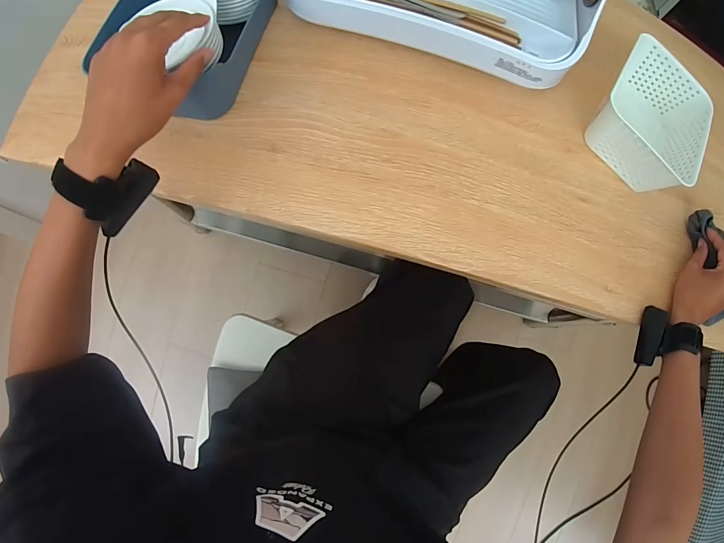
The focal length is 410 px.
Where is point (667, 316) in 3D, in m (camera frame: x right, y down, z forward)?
(0.373, 0.053, 0.394)

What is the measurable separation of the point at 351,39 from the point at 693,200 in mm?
559

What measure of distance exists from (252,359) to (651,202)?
0.672 meters

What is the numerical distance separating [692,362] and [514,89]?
0.399 m

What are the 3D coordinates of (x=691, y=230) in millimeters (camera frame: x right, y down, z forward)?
(461, -59, 431)

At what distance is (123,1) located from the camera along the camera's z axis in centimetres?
32.6

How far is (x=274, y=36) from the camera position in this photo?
45.0 cm

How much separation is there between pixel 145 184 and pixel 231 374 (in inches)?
17.16

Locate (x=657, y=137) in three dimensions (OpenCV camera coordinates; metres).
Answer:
(0.416, -0.189, 0.442)

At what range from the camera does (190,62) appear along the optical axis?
0.964 feet

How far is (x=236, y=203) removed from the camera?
406 millimetres

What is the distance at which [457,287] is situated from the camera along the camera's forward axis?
0.769 metres

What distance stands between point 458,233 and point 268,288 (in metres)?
0.805

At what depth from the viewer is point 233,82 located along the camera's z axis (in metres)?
0.401

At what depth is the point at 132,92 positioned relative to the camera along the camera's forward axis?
239mm

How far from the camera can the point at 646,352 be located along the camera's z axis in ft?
1.303

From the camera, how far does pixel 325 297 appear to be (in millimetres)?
1186

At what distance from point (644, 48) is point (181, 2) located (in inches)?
23.47
